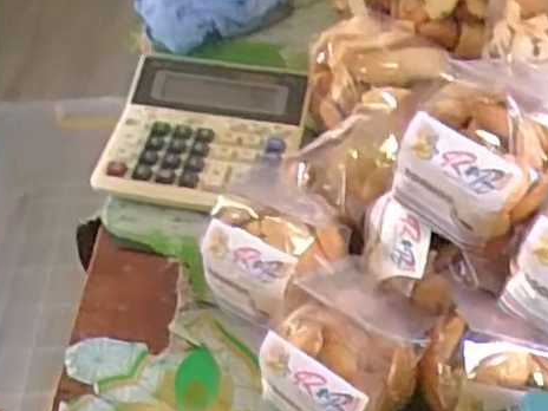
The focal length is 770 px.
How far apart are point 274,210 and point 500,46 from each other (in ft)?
0.77

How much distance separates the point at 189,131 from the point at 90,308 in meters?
0.19

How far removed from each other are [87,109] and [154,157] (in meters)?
0.82

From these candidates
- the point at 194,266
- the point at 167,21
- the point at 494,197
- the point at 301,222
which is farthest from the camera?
the point at 167,21

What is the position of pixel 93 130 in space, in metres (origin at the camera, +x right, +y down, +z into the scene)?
(-0.337, -0.140, 1.424)

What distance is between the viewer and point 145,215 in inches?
24.49

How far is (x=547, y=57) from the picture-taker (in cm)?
59.8

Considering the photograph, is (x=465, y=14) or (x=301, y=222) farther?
(x=465, y=14)

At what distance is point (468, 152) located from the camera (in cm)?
44.1

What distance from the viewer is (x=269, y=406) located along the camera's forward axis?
497 mm

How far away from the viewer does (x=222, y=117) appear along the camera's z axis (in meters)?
0.68

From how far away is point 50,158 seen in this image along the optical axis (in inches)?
57.33

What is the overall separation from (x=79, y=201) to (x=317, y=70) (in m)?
0.89

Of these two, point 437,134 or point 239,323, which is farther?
point 239,323

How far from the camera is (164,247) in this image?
603 millimetres

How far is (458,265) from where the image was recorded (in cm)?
50.3

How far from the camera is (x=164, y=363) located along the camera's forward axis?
52.0 cm

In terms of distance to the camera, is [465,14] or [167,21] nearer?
[465,14]

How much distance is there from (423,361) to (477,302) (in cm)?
5.3

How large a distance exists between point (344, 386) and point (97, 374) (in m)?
0.18

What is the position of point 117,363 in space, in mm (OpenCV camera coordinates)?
(-108, 109, 525)

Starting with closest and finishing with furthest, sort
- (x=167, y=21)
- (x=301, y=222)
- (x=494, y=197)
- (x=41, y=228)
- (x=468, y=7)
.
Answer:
(x=494, y=197) < (x=301, y=222) < (x=468, y=7) < (x=167, y=21) < (x=41, y=228)

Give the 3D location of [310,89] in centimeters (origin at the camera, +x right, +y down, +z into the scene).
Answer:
(3.2, -10.4, 68.9)
